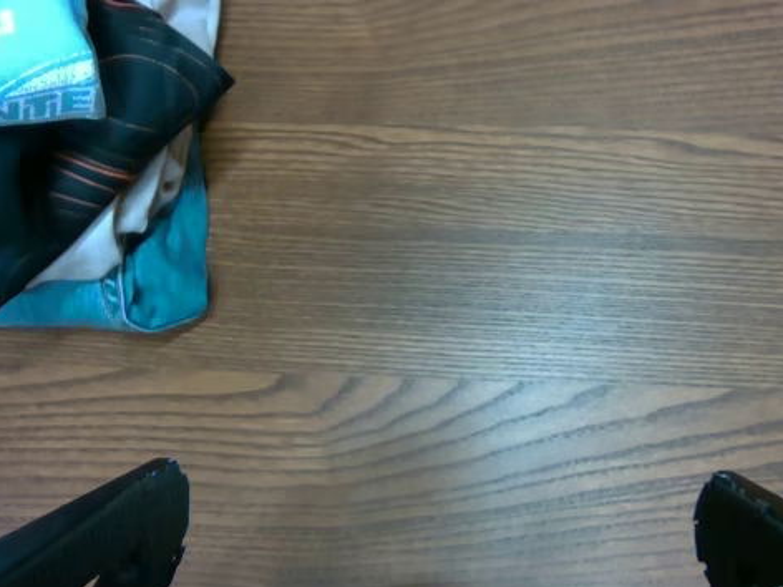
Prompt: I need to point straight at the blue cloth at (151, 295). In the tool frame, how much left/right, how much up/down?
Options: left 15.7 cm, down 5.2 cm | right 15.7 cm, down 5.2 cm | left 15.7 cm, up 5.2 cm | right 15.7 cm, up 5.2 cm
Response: left 15.7 cm, down 5.2 cm

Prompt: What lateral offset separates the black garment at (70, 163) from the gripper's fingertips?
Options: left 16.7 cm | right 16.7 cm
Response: left 16.7 cm

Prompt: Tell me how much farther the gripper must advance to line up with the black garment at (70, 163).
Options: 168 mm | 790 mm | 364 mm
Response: 168 mm

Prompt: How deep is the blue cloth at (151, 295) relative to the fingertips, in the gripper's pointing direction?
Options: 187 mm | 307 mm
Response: 187 mm

